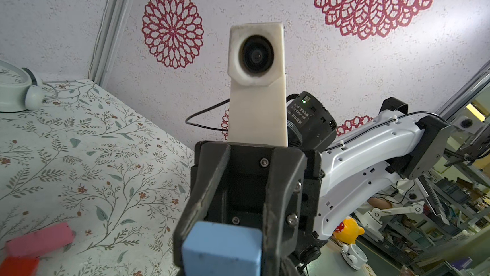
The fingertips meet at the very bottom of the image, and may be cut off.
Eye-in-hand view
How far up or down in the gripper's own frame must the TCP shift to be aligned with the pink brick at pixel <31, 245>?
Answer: For the arm to point straight at the pink brick at pixel <31, 245>, its up/down shift in the gripper's frame is 4.6 in down.
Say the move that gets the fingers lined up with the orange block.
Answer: 10.2 in to the left and 4.7 in down.
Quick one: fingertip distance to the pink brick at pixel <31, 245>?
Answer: About 12.4 in from the pink brick at pixel <31, 245>.
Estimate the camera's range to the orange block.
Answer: Somewhere near 8.8 in.
